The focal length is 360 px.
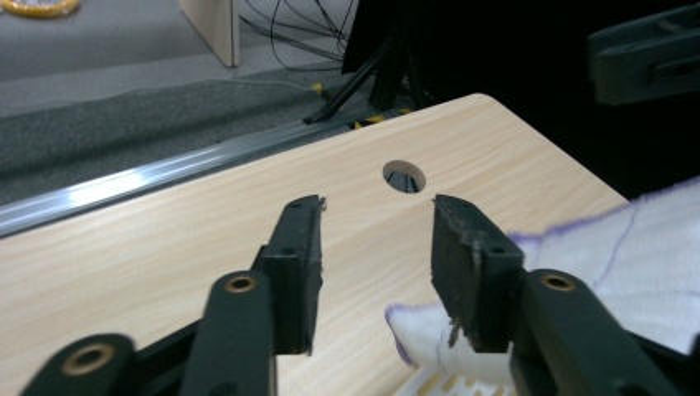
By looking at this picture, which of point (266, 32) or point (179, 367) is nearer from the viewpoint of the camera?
point (179, 367)

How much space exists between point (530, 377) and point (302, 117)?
1.397 metres

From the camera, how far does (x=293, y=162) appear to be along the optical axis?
1.209ft

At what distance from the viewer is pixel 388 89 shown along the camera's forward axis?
1.425 m

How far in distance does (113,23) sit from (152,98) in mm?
563

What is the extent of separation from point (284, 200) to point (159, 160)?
0.969 m

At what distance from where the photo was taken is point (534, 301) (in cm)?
6.3

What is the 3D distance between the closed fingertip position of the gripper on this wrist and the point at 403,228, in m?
0.235

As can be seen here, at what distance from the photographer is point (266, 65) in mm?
1585

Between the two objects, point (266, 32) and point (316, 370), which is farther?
point (266, 32)

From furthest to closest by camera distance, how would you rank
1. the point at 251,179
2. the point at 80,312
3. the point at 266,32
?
the point at 266,32 > the point at 251,179 > the point at 80,312

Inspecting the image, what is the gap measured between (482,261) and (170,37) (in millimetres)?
1863

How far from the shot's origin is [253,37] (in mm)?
1717

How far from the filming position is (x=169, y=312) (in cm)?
24.9

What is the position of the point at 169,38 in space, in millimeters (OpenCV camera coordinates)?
(-796, -703, 1567)

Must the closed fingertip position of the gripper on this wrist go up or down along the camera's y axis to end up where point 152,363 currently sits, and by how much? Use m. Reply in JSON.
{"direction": "down", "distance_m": 0.020}

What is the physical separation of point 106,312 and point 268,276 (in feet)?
0.767

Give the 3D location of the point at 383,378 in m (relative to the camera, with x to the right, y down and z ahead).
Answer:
(0.024, 0.127, 0.252)

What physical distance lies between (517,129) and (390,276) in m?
0.327

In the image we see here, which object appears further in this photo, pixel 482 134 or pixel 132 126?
pixel 132 126

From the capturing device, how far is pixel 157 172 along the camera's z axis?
1.077m

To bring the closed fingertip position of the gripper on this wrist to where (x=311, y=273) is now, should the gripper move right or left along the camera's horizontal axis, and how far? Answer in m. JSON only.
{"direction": "left", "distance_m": 0.018}

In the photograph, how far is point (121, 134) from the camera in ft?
3.799

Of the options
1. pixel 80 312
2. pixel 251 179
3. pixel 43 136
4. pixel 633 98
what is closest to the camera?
pixel 633 98

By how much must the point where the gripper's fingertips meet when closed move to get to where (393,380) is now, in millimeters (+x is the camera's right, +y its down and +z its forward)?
(21, 121, 139)

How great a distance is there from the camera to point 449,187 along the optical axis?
1.296 ft

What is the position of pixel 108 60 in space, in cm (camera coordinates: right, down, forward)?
(-94.0, -53.7, 138.1)
